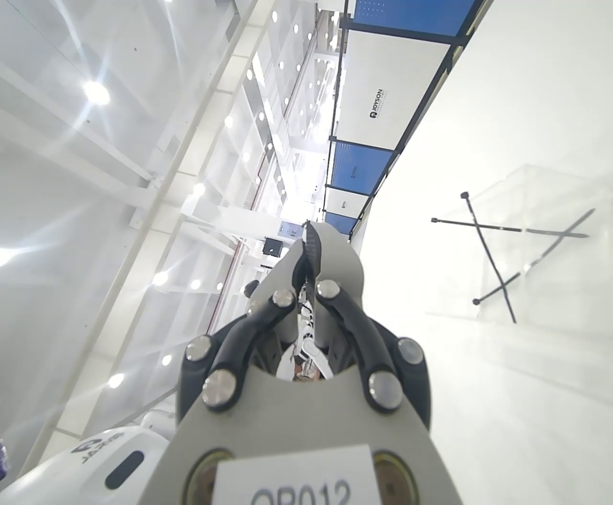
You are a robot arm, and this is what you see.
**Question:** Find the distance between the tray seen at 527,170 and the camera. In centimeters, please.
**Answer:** The tray seen at 527,170 sits about 16.8 centimeters away.

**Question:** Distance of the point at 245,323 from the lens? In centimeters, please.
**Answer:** Around 7.6 centimeters.

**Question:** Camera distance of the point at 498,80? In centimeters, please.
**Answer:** Roughly 23.3 centimeters from the viewpoint.

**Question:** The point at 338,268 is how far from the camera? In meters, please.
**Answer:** It's about 0.100 meters away.

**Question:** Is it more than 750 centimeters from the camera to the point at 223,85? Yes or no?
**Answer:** no

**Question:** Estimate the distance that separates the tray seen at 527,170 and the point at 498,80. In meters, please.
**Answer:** My estimate is 0.139 meters.

